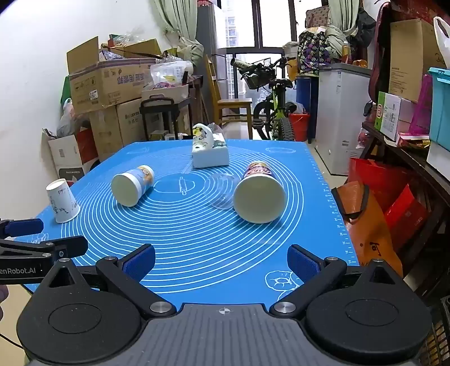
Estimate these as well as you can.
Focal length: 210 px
Would a ruler show the tissue box as wider than 4 cm?
Answer:
yes
Distance of the purple-labelled cup near <260, 192> relative to the tissue box near <209, 152>?
Answer:
around 23.5 cm
Depth reading at the blue-labelled cup near <132, 184>?
Answer:
around 36.5 cm
